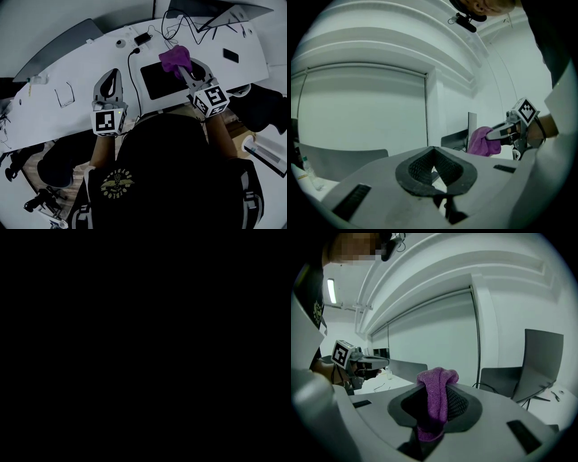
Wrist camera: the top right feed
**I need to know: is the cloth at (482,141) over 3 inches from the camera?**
yes

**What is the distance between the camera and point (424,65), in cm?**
The depth is 70 centimetres.

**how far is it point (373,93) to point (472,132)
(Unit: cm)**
Somewhere around 107 centimetres.

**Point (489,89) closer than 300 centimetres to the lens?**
yes

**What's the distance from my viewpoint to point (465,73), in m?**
The depth is 1.16 metres.

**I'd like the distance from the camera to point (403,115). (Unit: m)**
Estimated at 0.67 metres.

